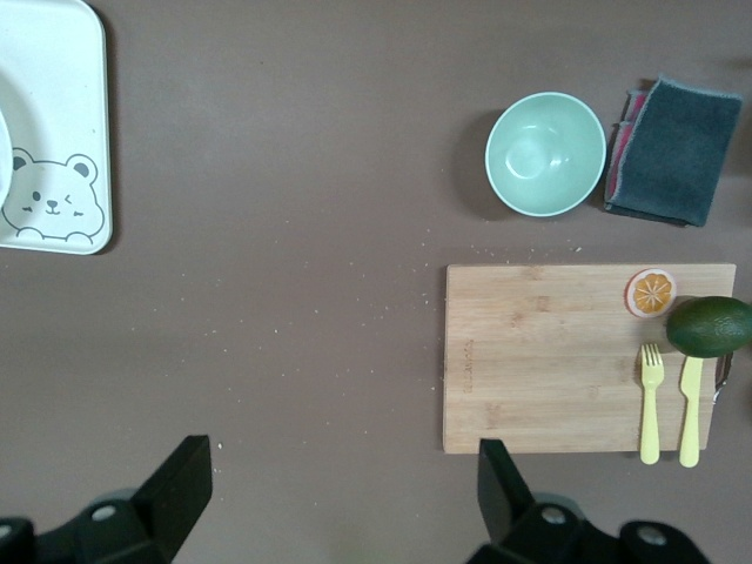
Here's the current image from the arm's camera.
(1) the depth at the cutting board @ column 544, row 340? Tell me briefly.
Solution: About 52.9 centimetres from the camera.
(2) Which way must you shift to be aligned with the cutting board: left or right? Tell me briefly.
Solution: I'd say right.
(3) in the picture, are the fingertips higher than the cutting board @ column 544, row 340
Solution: No.
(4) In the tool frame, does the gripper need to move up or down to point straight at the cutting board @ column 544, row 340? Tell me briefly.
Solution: It's down in the gripper's frame.
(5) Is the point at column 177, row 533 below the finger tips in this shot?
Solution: Yes.
